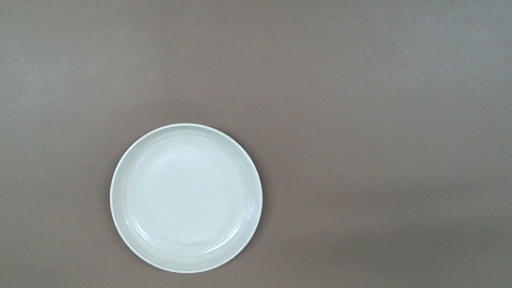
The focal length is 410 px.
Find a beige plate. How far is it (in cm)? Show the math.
Pixel: (185, 198)
Edges: (110, 198), (262, 198)
Span in pixels = 262 - 110 = 152 px
Real span ≈ 20.1 cm
Depth = focal length * real span / span in pixels = 410 * 20.1 / 152 = 54.2 cm
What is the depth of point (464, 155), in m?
0.543
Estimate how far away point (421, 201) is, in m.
0.553
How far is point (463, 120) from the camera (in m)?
0.538
